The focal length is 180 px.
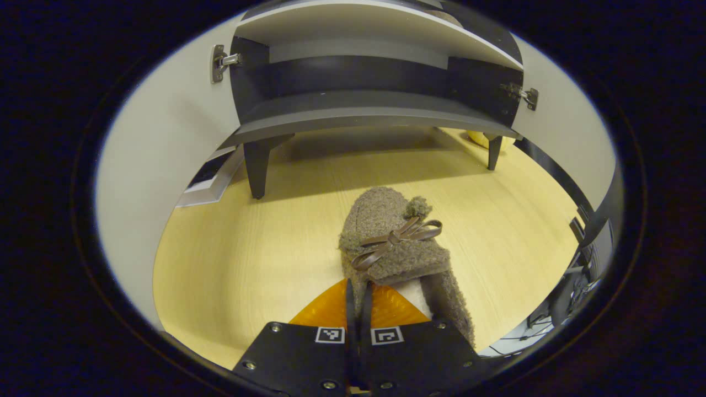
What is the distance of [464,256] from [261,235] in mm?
222

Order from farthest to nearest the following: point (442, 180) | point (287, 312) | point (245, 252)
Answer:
point (442, 180) > point (245, 252) > point (287, 312)

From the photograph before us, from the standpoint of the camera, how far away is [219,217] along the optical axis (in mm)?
191

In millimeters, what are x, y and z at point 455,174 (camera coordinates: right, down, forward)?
(164, -49, 248)

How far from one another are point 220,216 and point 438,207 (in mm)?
288

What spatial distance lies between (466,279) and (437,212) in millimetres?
96

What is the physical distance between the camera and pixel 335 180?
23.6 centimetres

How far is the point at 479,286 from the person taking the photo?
0.12m

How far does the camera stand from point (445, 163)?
26.9 centimetres

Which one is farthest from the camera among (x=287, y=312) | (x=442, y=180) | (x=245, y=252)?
(x=442, y=180)

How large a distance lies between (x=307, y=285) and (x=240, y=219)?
0.13m

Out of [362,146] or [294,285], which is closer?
[294,285]

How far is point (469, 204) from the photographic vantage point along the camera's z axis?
0.20m

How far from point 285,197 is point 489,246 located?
0.26 metres

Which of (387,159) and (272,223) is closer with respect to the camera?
(272,223)

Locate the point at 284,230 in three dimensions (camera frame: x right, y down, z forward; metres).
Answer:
(-0.076, 0.036, 0.179)

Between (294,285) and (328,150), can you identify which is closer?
(294,285)

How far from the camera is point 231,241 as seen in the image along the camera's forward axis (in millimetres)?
166

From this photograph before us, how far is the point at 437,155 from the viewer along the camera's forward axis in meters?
0.28

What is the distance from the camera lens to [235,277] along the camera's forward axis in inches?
5.32

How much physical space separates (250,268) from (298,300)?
6.2 cm

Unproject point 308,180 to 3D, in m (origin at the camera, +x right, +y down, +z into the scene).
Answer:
(-0.064, -0.033, 0.237)

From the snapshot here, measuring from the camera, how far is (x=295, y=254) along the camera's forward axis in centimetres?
15.9
